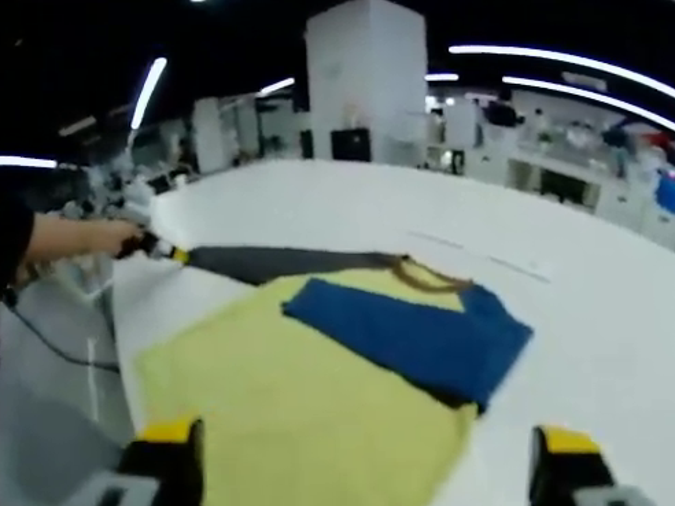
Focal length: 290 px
Kindly provide the distance between point column 136, row 388 and point column 520, row 329. Measure in centimeters. Return JSON. -> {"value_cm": 48.5}
Kindly provide the distance between point column 144, row 155 and point column 316, row 406. Measure in centimeters. Return JSON. -> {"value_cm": 591.4}
Kindly provide the distance between point column 526, row 340 and point column 310, row 170. Measure in centimeters. Return JSON. -> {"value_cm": 123.2}
Depth of point column 568, row 237 from the viewer (centimeters)? Return JSON. -> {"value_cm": 54.3}
Could you estimate how far point column 136, row 388 is from the camera (centimeters)? Return JSON. -> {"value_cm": 26.5}
How far is point column 316, row 406 from where the picture was taken (centimeters)? Return JSON. -> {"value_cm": 24.3}
quick check: point column 310, row 170 or point column 144, row 155 closer to cam? Return JSON. -> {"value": "point column 310, row 170"}
does point column 526, row 340 sit further than 65 cm away from the lens
Return JSON. -> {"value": false}
